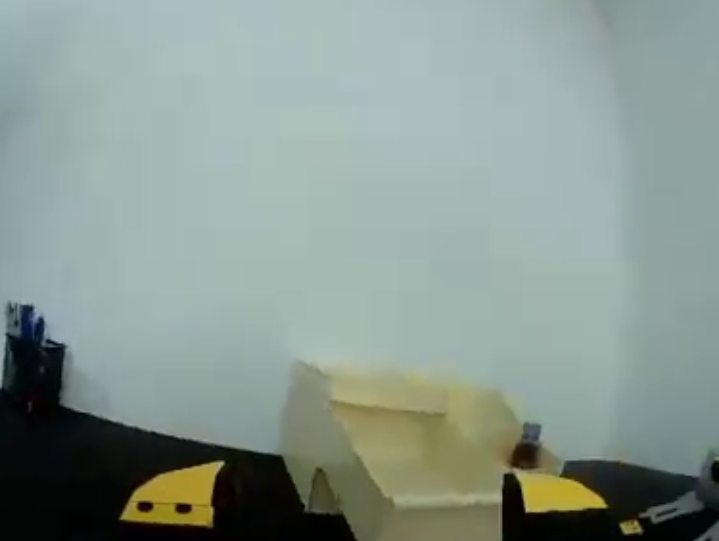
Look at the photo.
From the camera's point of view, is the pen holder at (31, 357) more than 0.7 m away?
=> No
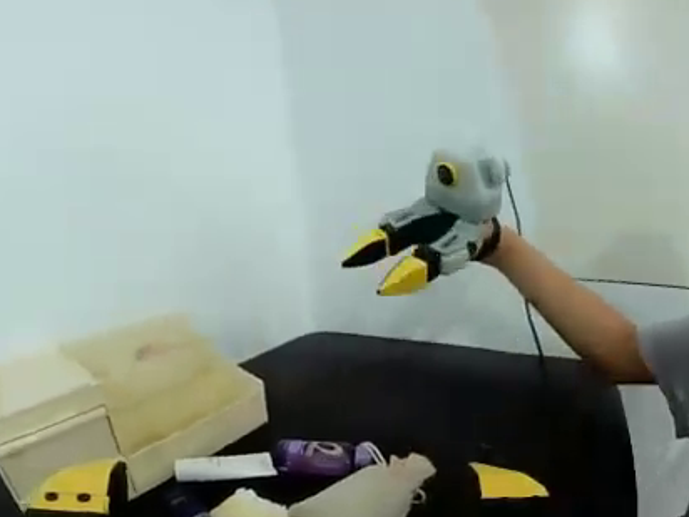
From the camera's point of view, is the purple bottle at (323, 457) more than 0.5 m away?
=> No
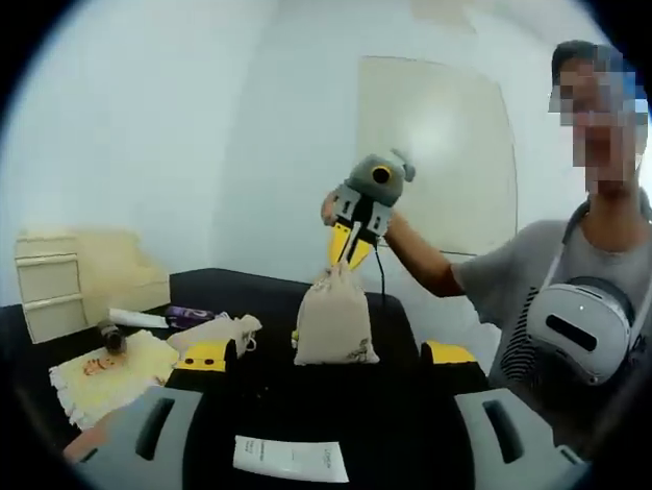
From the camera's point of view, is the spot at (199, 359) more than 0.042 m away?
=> Yes
